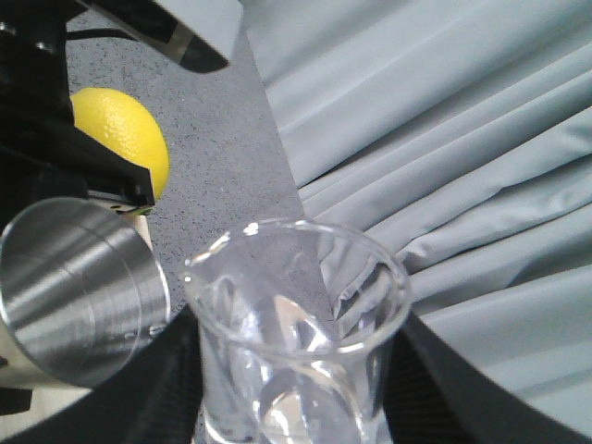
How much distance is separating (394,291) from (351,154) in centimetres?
56.3

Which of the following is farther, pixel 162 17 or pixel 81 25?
pixel 81 25

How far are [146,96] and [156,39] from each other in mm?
343

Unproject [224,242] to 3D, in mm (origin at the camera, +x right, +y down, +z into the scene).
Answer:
(-18, 8, 111)

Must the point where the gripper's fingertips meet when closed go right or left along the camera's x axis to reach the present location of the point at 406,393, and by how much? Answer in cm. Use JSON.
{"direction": "right", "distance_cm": 2.2}

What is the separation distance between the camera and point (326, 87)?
0.705 m

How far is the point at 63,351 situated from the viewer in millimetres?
111

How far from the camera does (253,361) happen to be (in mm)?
86

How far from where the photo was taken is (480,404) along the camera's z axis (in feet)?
0.236

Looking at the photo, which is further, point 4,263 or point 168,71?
point 168,71

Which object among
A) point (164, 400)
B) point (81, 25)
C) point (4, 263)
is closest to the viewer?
point (164, 400)

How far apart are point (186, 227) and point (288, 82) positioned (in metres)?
0.404

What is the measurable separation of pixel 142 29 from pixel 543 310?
0.502 metres

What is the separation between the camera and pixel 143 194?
20.0 cm

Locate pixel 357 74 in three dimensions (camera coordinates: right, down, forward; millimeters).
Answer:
(88, -207, 684)

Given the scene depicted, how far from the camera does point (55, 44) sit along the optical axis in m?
0.140

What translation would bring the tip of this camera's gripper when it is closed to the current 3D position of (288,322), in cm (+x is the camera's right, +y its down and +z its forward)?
(-0.4, -0.2, 0.4)

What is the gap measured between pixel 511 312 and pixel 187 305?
19.05 inches

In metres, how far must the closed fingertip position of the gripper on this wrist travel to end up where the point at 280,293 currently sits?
0.012

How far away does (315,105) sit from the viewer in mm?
701

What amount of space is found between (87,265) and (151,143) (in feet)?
0.613

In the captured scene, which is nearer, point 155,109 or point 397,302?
point 397,302

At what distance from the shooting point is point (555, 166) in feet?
1.686

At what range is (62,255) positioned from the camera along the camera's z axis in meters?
0.114

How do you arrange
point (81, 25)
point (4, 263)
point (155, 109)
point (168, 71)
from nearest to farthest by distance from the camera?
point (4, 263), point (81, 25), point (155, 109), point (168, 71)

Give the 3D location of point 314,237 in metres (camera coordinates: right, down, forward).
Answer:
(0.004, 0.007, 0.119)

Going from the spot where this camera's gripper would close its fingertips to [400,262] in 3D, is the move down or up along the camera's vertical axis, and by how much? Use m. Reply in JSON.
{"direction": "down", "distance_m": 0.031}
